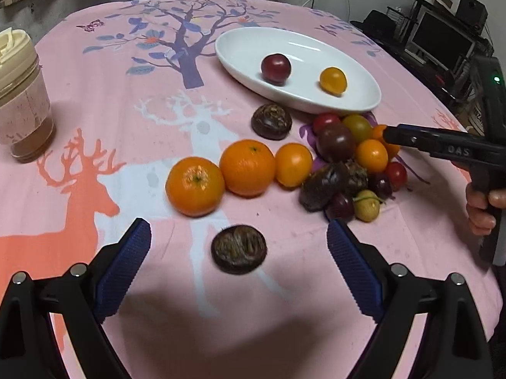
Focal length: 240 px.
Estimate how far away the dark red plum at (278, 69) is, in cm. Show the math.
True size: about 3.9 cm
Edge pixels: (261, 61), (289, 75)
Size in the image = sqrt((289 - 261)^2 + (75 - 61)^2) = 31 px
Depth = focal length * true size / size in the image = 240 * 3.9 / 31 = 30.2 cm
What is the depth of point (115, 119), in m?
0.225
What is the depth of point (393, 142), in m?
0.208
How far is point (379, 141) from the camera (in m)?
0.233
